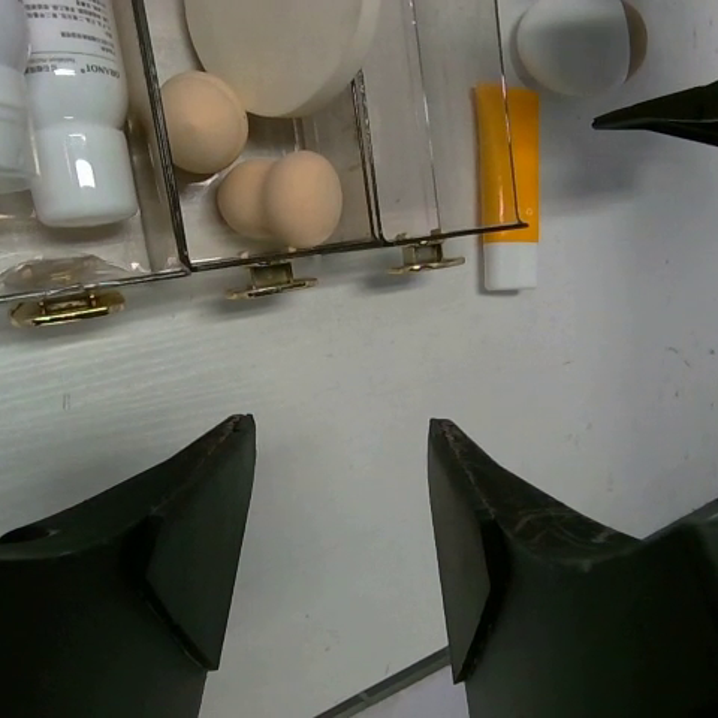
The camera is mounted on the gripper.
the round cream puff seen at (281, 53) L-R distance from jaws = Left by 2.6cm
